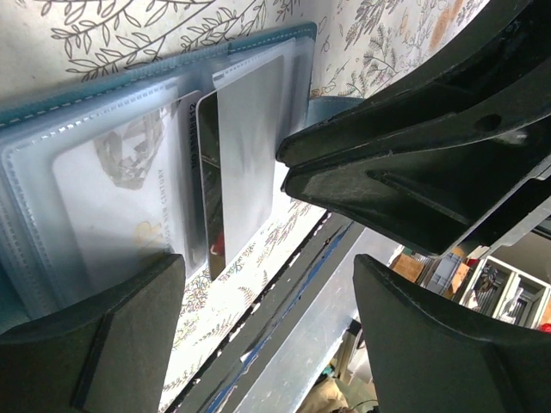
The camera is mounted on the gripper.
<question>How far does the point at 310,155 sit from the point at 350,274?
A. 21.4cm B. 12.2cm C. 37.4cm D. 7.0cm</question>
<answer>C.</answer>
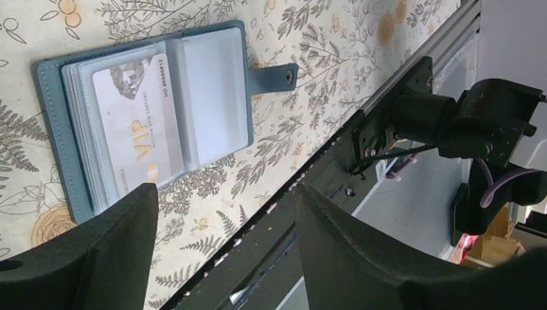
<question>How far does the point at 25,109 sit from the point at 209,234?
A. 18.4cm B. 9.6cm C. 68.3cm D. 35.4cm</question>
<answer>A.</answer>
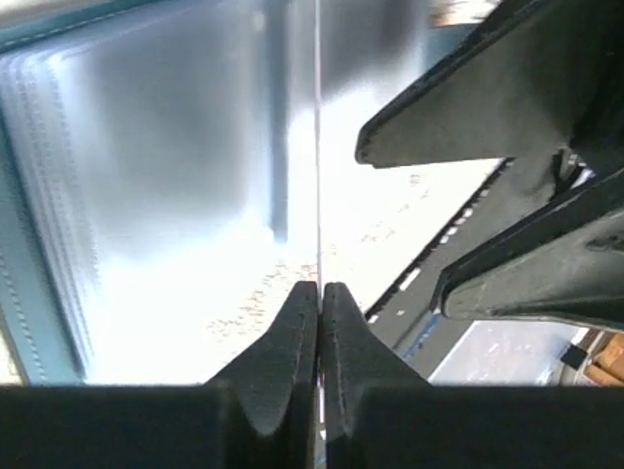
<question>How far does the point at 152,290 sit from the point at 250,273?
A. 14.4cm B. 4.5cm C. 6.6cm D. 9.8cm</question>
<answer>B.</answer>
